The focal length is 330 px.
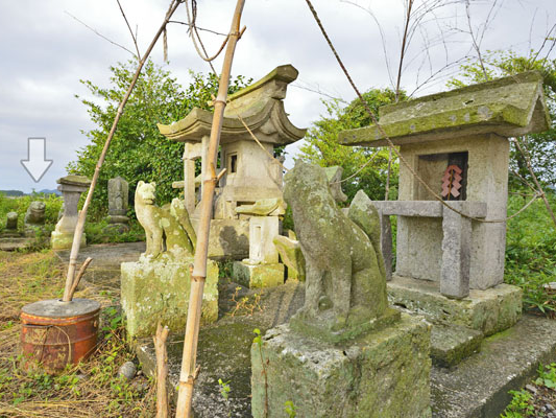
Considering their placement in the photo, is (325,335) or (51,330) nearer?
(325,335)

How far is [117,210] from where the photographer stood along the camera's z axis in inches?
417

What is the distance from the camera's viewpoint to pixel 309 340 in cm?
162

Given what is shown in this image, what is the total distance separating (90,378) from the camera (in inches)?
96.4

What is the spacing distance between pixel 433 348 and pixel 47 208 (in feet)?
37.6

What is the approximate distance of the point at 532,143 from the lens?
44.6 ft

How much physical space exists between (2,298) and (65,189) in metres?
3.84

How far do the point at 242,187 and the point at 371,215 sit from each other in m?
4.14

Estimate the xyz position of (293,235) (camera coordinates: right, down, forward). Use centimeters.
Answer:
(28, 48, 598)

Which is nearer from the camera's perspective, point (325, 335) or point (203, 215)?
point (203, 215)

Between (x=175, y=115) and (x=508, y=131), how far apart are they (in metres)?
8.57

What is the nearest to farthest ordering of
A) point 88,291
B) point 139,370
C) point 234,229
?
point 139,370 → point 88,291 → point 234,229

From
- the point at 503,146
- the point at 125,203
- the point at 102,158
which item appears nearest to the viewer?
the point at 102,158

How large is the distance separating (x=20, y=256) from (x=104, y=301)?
14.3ft

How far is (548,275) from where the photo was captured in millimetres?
4557

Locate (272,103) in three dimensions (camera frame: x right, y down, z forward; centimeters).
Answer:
(-10, -184, 577)

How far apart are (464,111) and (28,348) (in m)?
3.94

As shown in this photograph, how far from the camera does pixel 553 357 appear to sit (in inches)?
116

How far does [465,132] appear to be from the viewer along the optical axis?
10.4 ft

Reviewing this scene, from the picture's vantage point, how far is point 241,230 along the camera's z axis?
231 inches

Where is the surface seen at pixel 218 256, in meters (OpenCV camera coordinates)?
(-1.04, 0.83, 5.70)

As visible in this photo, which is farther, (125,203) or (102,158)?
(125,203)

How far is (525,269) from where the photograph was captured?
15.6 feet
